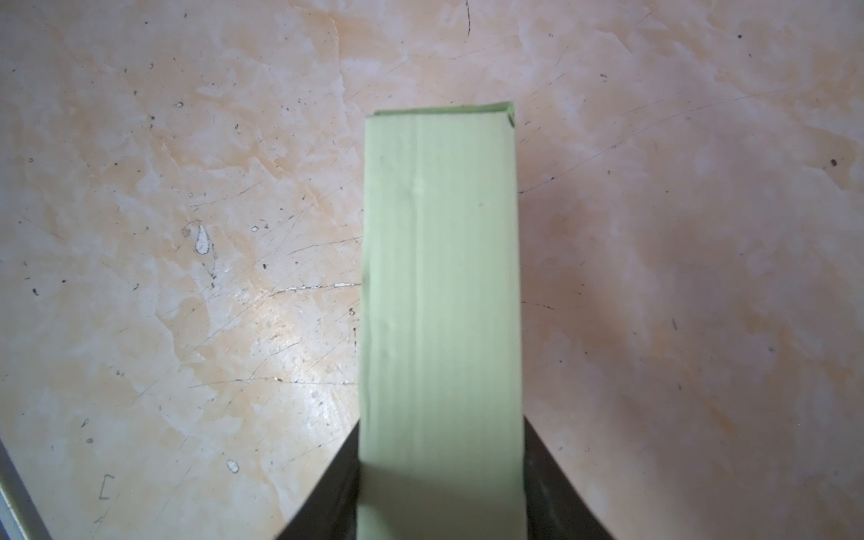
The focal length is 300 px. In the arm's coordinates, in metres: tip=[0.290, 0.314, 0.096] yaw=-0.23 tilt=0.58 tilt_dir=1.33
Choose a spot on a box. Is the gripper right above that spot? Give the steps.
Box: pixel (441, 257)
Where the gripper would land: (434, 436)
Error right in the image ≈ 0.002 m
Error up in the image ≈ 0.049 m
Image right, in the arm's axes = (cos(yaw), sin(yaw)) = (cos(-0.23), sin(-0.23)) = (0.974, -0.228)
Image up, in the arm's axes = (-sin(yaw), cos(yaw)) = (0.228, 0.974)
Move = error right × image right + error up × image up = 0.002 × (0.974, -0.228) + 0.049 × (0.228, 0.974) = (0.013, 0.047) m
Target = tip + move = (0.290, 0.314) + (0.013, 0.047) = (0.303, 0.361) m
Length of the move = √(0.013² + 0.047²) = 0.049 m
Lined up (within 0.02 m)? 0.049 ≥ 0.02, so no
